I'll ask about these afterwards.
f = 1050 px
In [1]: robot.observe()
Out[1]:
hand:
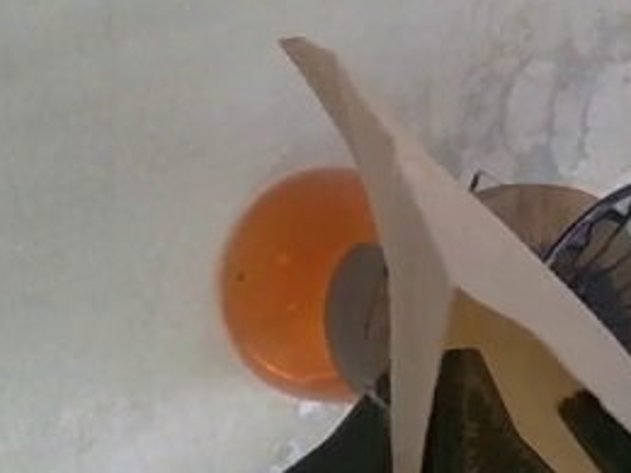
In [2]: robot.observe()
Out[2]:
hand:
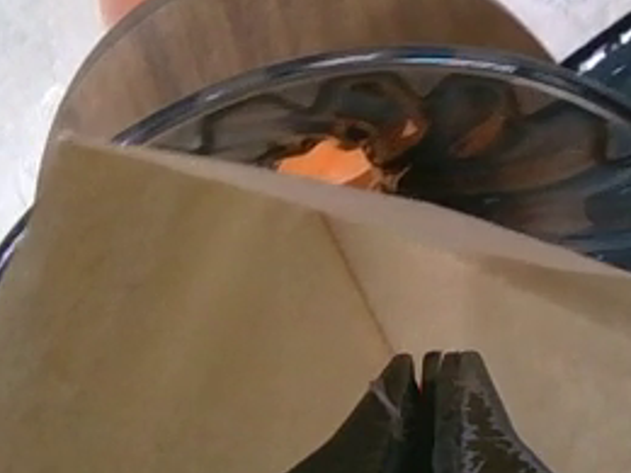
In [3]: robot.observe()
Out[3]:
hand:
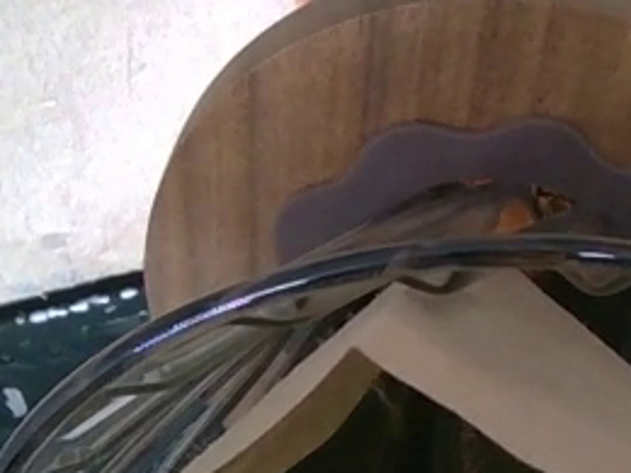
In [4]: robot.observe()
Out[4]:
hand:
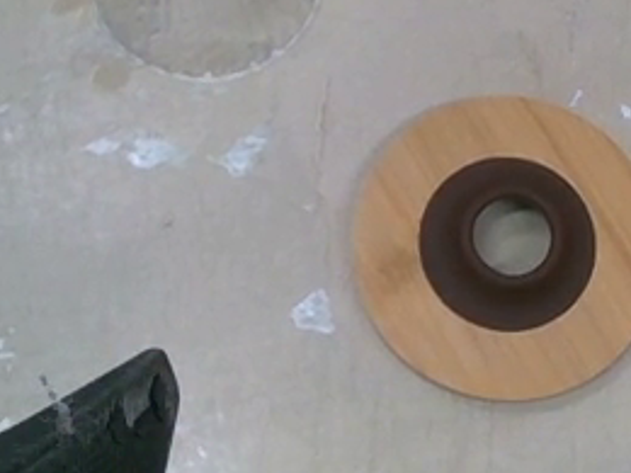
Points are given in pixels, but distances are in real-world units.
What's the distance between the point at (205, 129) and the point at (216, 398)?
The distance of the point at (205, 129) from the point at (216, 398) is about 10.6 centimetres.

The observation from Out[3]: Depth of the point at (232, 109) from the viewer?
The camera depth at the point at (232, 109) is 13.9 centimetres.

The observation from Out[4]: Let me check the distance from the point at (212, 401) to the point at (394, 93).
A straight line from the point at (212, 401) to the point at (394, 93) would be 14.0 centimetres long.

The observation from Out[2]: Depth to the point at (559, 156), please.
Along the camera's viewing axis, the point at (559, 156) is 14.5 centimetres out.

